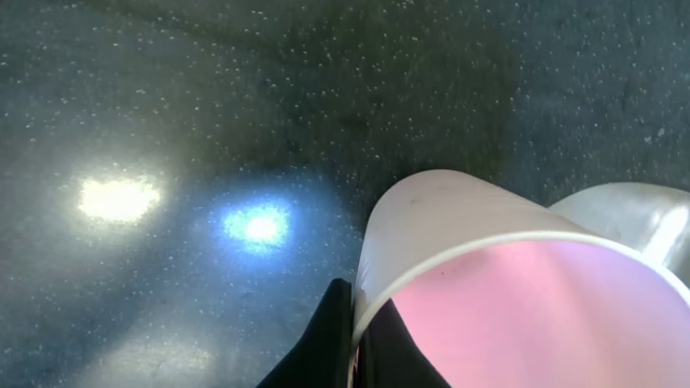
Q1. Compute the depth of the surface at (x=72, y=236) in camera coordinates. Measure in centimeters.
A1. ~12.3 cm.

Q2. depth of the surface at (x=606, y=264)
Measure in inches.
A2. ~4.1 in.

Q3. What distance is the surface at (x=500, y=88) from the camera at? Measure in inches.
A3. ~5.4 in.

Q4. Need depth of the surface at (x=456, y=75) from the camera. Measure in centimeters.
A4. ~13.3 cm.

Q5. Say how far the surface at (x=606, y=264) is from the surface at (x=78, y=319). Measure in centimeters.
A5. ~18.6 cm.

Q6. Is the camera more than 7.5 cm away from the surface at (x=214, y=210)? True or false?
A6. True.

